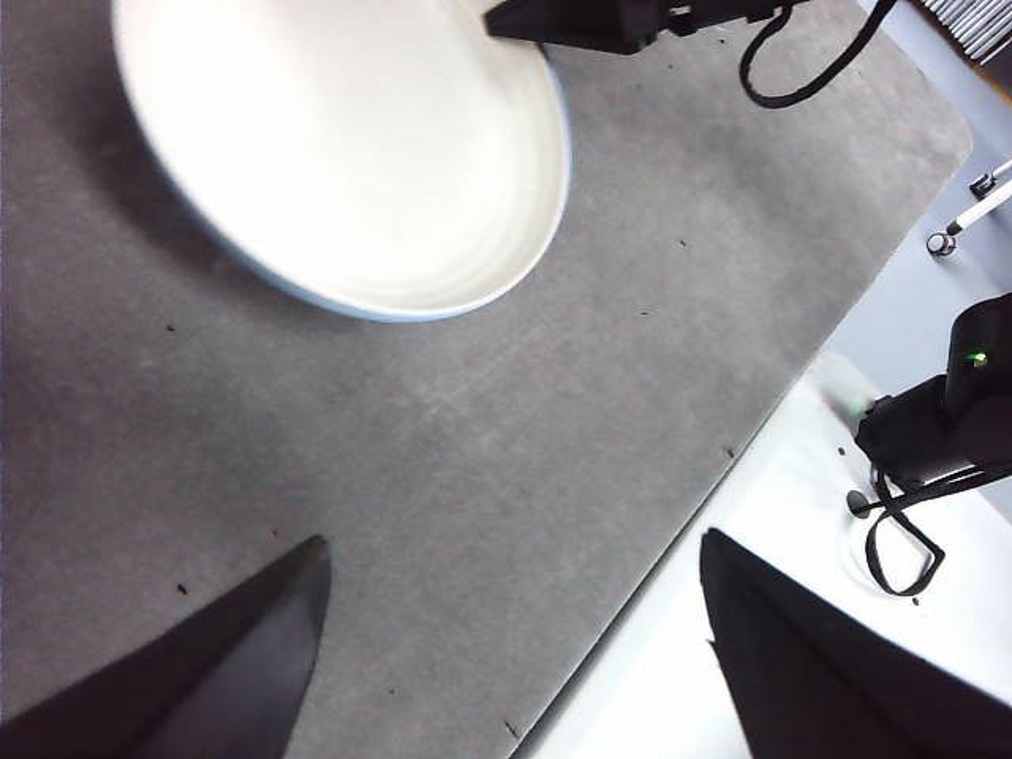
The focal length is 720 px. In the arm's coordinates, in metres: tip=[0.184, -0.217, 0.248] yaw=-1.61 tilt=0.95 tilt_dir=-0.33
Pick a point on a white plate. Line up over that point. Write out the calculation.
White plate: at (373, 149)
Where the gripper would land: (323, 709)
Gap right in the picture ≈ -0.017 m (as if seen from straight overhead; perspective puts the point's pixel right of the landing spot)
Gap up in the picture ≈ 0.266 m
Picture right, in the arm's axes = (cos(yaw), sin(yaw)) = (cos(-1.61), sin(-1.61)) = (-0.039, -0.999)
Picture up, in the arm's axes = (-sin(yaw), cos(yaw)) = (0.999, -0.039)
Move = gap right · picture right + gap up · picture up = -0.017 · (-0.039, -0.999) + 0.266 · (0.999, -0.039) = (0.266, 0.007) m
Goal = tip + move = (0.184, -0.217) + (0.266, 0.007) = (0.450, -0.210) m
Distance to move = √(0.266² + 0.007²) = 0.266 m
Lined up before moving (within 0.02 m)? 0.266 ≥ 0.02, so no
